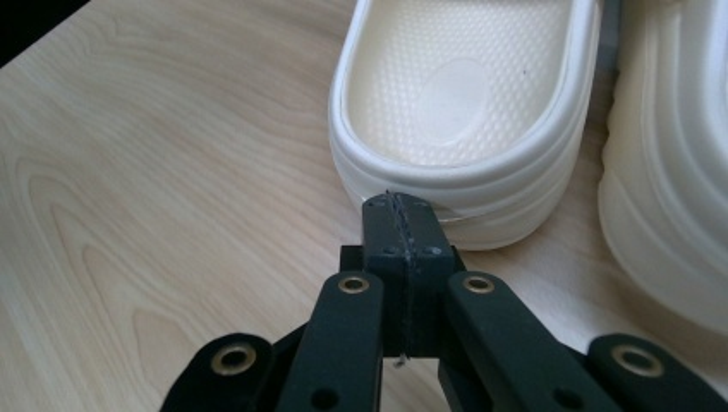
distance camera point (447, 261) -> 0.076 m
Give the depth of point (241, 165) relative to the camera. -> 0.199 m
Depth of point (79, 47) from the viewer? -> 0.315 m
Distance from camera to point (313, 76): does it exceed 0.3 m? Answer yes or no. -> No
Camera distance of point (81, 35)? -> 0.325 m
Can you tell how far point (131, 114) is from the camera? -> 0.248 m
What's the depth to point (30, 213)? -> 0.223 m
